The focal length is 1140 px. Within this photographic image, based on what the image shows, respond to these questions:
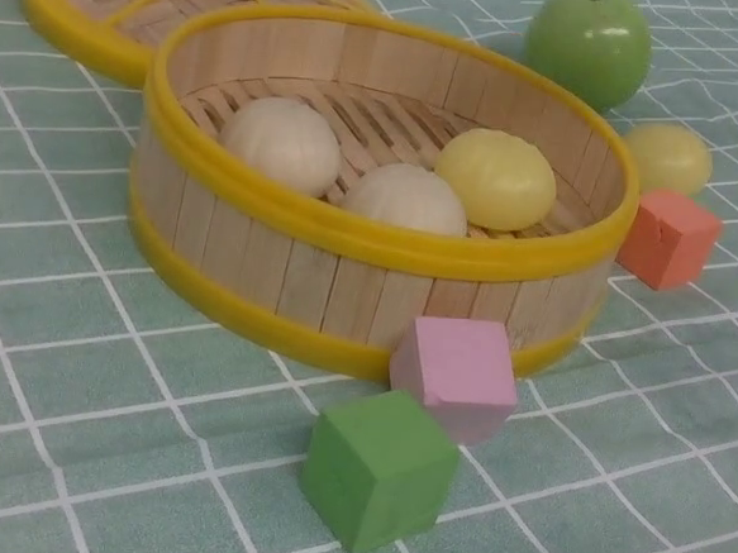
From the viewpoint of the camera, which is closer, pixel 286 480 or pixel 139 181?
pixel 286 480

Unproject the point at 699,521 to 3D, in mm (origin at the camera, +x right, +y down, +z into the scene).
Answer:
(120, 90, 414)

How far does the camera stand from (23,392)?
387 millimetres

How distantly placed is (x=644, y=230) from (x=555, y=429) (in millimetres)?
155

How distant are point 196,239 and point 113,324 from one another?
45 millimetres

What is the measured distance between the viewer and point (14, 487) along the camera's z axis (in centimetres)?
35.1

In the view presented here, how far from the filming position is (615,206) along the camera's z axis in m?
0.503

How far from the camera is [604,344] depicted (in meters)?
0.500

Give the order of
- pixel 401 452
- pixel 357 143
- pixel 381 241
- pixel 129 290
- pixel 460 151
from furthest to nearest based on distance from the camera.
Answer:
pixel 357 143, pixel 460 151, pixel 129 290, pixel 381 241, pixel 401 452

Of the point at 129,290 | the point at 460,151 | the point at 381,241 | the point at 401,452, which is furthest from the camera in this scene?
the point at 460,151

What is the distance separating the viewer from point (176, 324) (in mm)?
439

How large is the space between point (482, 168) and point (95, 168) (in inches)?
6.90

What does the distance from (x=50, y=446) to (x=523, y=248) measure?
18.1 centimetres

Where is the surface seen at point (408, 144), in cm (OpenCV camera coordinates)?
(1.9, -6.5, 56.6)

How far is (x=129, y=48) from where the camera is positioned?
59.8cm

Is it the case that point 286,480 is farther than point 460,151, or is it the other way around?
point 460,151

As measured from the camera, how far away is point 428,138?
0.577 meters

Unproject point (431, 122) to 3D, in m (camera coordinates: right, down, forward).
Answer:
(0.032, -0.080, 0.594)

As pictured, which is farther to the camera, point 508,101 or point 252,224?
point 508,101

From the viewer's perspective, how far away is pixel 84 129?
0.548 metres

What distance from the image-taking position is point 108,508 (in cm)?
35.4

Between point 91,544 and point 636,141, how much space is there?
0.410m

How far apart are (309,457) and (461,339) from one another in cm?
7.4
